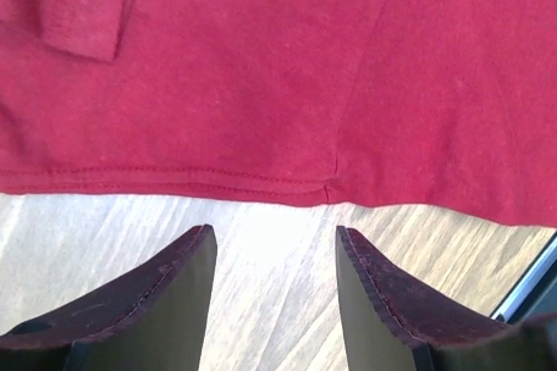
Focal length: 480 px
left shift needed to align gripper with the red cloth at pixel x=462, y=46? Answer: no
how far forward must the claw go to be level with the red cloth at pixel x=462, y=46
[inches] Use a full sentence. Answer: In the pointing direction, the distance still to close between the jaws and the red cloth at pixel x=462, y=46 is 4.1 inches.
